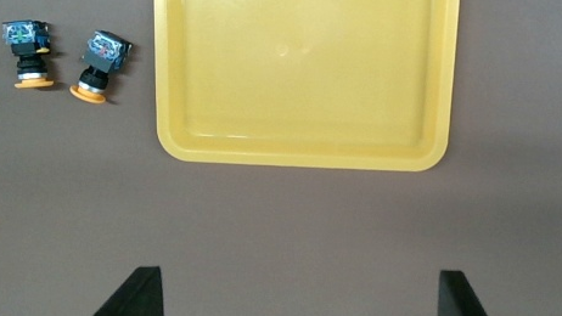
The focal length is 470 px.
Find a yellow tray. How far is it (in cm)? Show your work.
Position in the image: (304, 39)
Opposite edges: (156, 40), (454, 52)
Apparent size = √((454 - 156)² + (52 - 40)²) = 298 px
True size ≈ 33.4 cm
Depth = focal length × true size / apparent size = 470 × 33.4 / 298 = 52.7 cm
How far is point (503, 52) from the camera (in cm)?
54.6
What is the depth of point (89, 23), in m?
0.550
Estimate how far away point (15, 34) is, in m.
0.523
